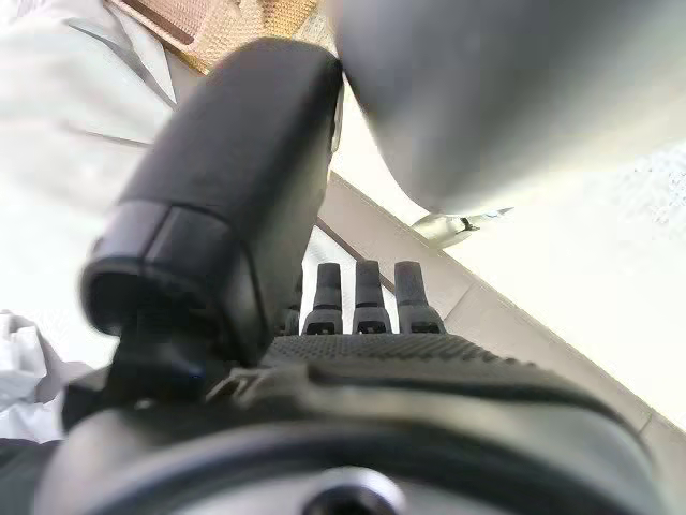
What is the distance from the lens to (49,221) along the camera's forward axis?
12.69 inches

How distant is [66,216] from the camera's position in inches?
12.76

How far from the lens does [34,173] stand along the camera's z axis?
320mm

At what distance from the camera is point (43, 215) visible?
1.055 ft
